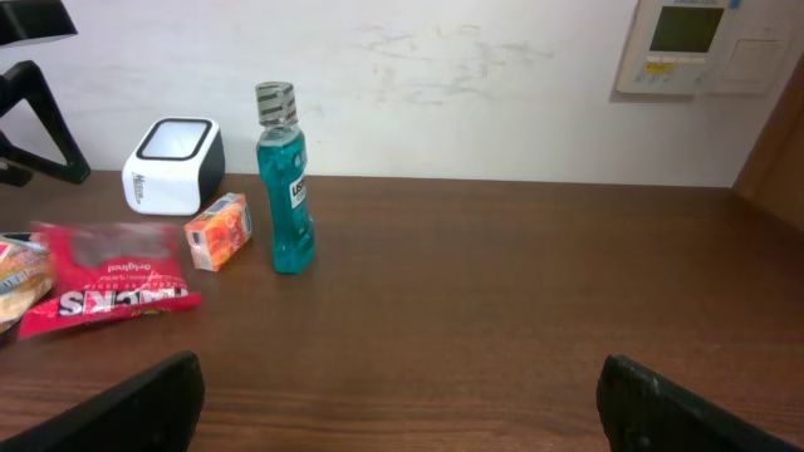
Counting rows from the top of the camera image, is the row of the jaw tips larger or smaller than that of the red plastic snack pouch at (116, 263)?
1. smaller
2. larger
2. larger

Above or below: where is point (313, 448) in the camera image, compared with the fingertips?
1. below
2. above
1. below

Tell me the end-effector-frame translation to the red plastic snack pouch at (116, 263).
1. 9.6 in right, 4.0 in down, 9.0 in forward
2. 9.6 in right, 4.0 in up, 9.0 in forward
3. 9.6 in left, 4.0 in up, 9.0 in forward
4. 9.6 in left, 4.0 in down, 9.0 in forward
4. 9.6 in left, 4.0 in down, 9.0 in forward

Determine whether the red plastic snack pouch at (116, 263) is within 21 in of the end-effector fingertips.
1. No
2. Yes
2. Yes

